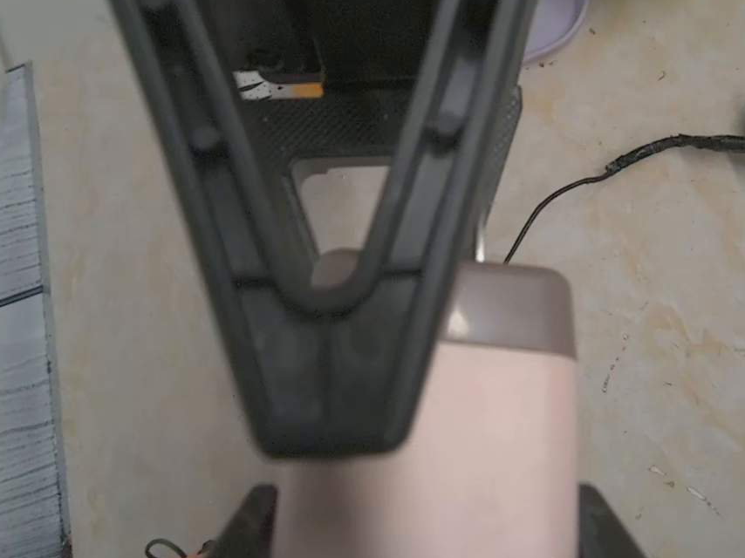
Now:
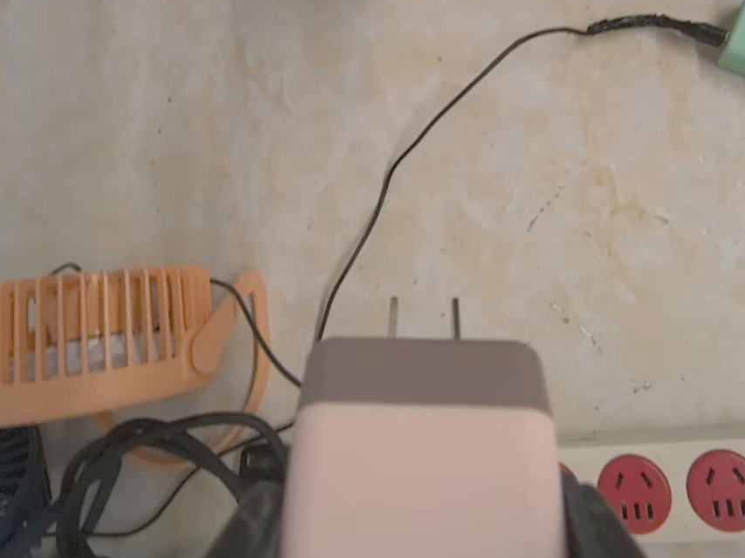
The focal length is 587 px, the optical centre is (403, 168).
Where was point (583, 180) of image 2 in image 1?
[648, 326]
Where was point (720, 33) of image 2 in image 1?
out of view
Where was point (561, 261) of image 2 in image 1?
[649, 419]
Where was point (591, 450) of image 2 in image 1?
out of view
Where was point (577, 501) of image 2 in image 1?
on the gripper
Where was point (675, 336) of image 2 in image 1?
out of view
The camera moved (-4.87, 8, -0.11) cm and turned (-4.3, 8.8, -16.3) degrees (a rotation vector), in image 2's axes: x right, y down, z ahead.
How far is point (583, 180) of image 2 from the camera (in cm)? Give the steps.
In image 1: (648, 326)
Lens distortion: small, but non-square pixels can throw off triangulation
Depth by eye: about 36.1 cm
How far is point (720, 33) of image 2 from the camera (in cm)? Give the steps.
In image 1: out of view, so can't triangulate
Depth by eye: about 33.9 cm
